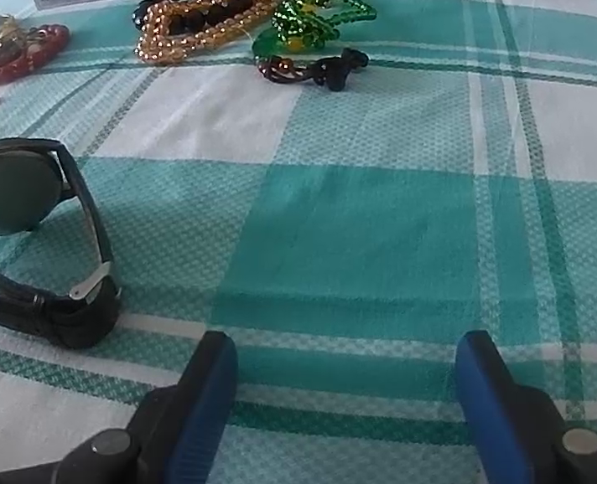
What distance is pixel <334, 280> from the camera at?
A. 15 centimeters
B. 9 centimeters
A.
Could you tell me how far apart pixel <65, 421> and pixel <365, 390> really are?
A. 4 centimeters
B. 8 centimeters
B.
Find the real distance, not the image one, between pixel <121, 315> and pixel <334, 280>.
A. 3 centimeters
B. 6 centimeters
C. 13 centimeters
B.
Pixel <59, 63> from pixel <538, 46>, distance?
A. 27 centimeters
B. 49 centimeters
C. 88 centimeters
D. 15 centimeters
A.
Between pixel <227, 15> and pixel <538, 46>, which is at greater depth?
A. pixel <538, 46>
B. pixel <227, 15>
B.
